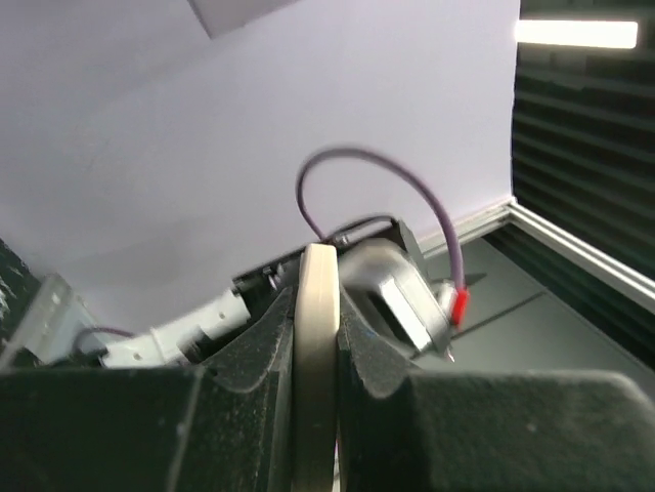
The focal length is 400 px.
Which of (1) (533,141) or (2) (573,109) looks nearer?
(2) (573,109)

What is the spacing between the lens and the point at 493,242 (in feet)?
11.972

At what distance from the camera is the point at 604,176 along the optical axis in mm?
2121

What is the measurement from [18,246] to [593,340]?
3.290m

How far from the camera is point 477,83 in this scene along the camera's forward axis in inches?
28.85

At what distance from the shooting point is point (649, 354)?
2.512 metres

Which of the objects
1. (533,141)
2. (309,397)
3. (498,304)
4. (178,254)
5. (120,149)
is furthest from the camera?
(498,304)

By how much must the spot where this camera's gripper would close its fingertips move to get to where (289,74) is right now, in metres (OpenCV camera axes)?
(-0.048, -0.300, 0.494)

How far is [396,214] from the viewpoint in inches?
33.74

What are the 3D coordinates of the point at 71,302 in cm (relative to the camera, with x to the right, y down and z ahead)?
(-46.8, 10.1, 74.7)

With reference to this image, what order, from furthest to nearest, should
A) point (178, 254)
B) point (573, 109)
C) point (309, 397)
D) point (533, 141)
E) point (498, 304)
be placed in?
point (498, 304) → point (533, 141) → point (573, 109) → point (178, 254) → point (309, 397)

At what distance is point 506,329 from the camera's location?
301.5 centimetres

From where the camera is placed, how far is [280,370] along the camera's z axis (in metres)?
0.076

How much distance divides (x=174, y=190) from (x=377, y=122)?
38.2cm

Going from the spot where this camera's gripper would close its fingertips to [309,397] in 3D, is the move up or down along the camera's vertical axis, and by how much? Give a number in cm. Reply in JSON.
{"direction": "down", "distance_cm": 1.9}

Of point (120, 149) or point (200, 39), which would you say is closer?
point (200, 39)

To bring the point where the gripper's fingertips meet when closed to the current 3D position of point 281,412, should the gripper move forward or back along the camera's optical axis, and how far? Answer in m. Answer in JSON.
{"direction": "back", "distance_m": 0.073}

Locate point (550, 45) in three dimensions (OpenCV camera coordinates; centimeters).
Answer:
(121.5, -107.4, 209.0)

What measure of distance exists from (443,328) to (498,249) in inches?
148.18

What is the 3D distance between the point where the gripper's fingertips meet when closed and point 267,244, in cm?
67.3

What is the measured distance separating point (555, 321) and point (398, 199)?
2746 millimetres

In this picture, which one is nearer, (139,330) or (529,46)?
(139,330)

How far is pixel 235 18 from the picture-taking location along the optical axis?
1.222 feet

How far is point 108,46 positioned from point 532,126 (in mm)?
2479

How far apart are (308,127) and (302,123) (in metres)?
0.013

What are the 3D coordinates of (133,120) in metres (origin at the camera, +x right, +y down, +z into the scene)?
(-0.293, -0.202, 0.624)

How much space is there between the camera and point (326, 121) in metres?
0.702
